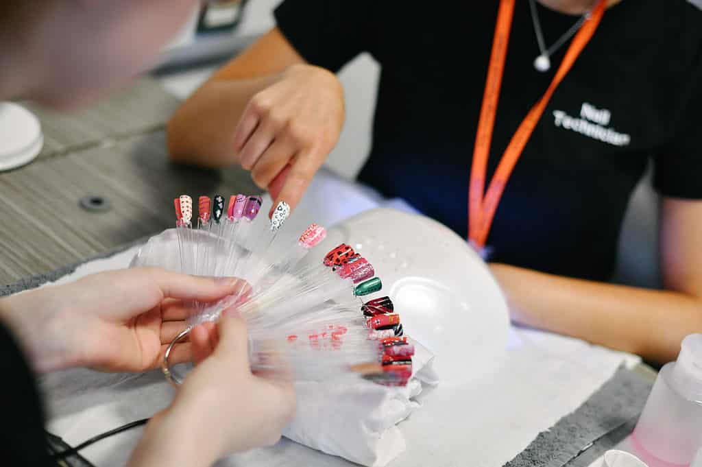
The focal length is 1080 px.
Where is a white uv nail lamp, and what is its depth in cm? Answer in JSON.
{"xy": [432, 288], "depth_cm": 89.3}
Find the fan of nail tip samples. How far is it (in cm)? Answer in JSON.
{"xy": [292, 293], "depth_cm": 81.2}
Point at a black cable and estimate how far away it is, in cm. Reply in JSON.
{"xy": [99, 438], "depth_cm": 76.1}
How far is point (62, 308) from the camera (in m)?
0.732
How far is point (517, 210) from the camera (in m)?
1.090
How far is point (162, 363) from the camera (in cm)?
79.0
